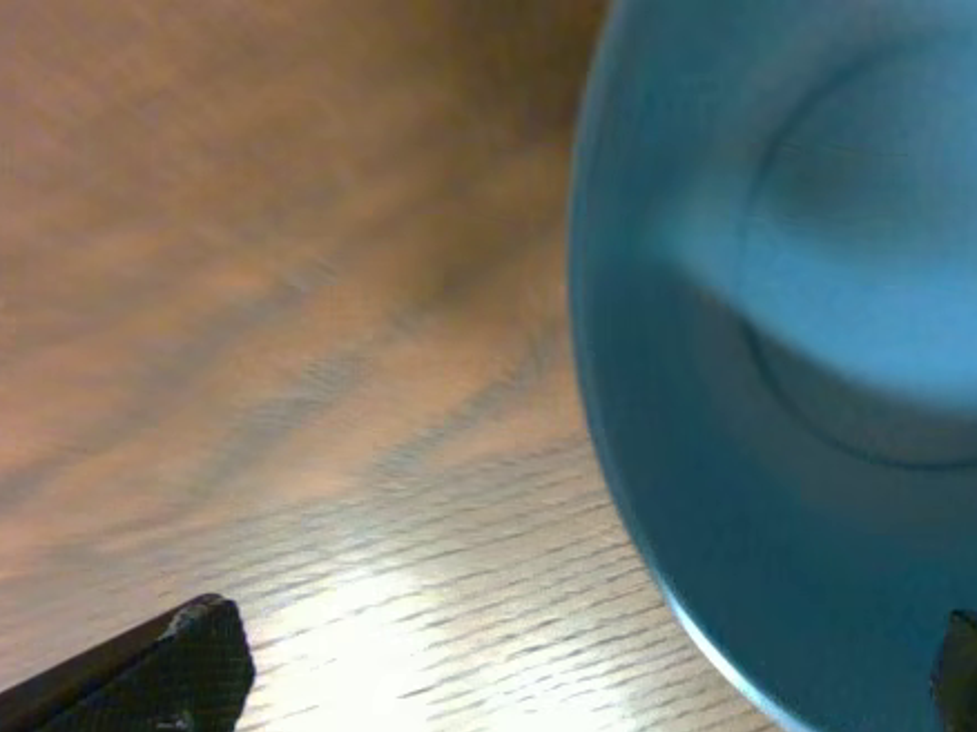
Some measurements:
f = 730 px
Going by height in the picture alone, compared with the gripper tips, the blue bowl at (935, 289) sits higher.
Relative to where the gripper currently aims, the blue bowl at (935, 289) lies 76 mm to the right and 28 mm up.
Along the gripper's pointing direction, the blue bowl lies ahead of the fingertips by 79 mm.
